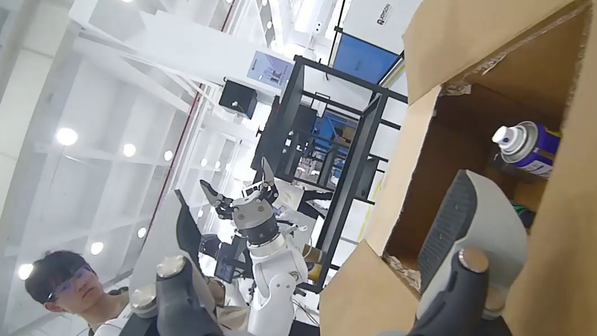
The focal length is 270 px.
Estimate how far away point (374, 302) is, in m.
0.283
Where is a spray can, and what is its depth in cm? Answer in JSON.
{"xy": [523, 142], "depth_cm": 24.4}
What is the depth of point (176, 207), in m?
0.101
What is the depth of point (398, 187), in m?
0.364
